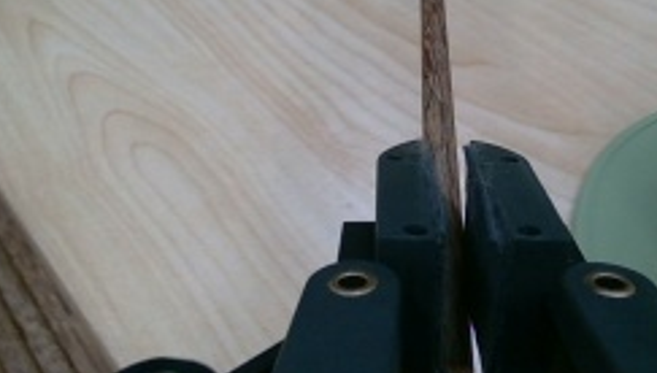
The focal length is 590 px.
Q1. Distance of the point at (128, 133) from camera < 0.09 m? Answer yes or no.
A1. no

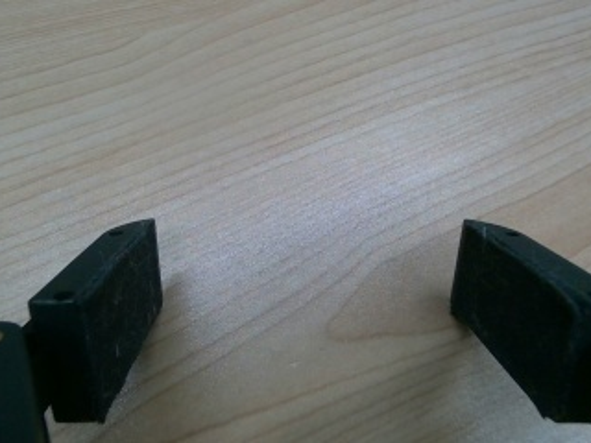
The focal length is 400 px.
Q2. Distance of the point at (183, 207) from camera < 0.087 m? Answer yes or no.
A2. no

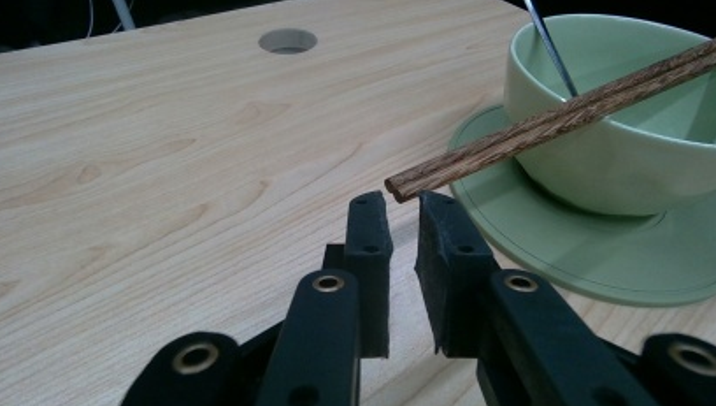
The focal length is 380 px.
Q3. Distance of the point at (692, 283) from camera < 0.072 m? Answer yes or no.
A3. no

